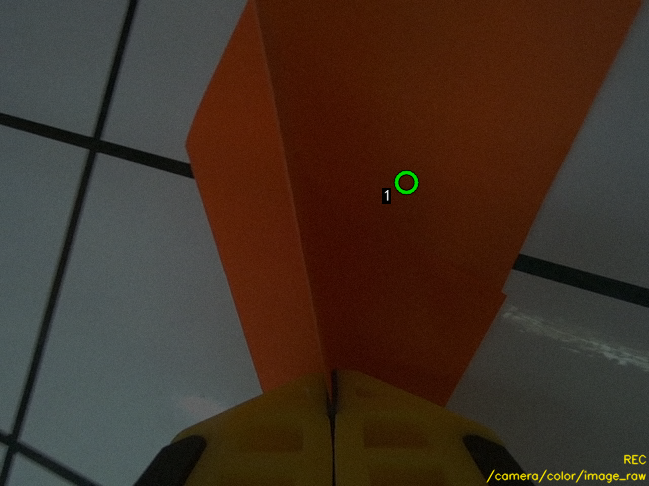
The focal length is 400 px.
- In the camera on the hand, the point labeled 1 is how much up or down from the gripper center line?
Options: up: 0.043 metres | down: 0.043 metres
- up: 0.043 metres
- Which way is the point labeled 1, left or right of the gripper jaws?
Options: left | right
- right
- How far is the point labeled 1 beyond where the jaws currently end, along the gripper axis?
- 0.027 metres.
